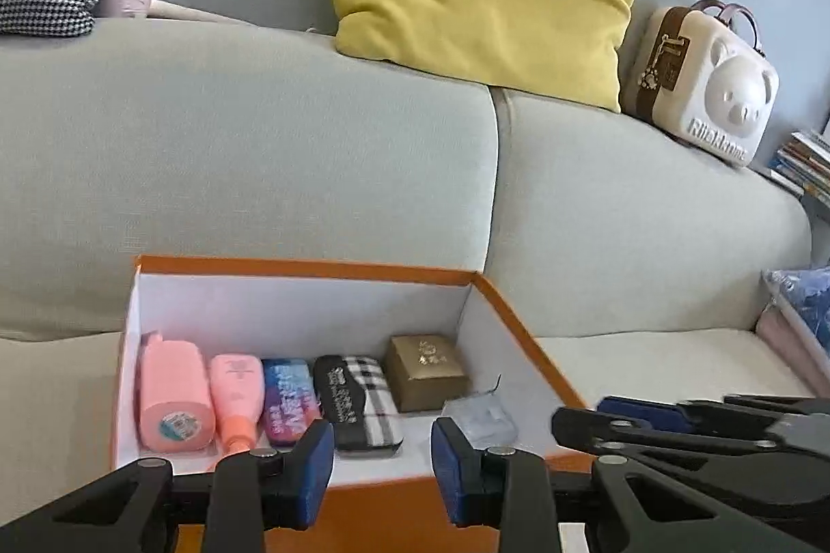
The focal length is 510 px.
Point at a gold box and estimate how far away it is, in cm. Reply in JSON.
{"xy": [426, 370], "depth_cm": 43.1}
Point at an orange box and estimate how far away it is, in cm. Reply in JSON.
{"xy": [307, 265], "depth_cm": 39.4}
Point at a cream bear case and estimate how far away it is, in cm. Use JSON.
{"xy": [703, 80], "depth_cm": 61.0}
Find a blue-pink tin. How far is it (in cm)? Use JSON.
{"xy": [286, 401], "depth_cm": 40.3}
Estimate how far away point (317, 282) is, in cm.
40.7
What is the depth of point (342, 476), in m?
0.369
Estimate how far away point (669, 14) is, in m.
0.613
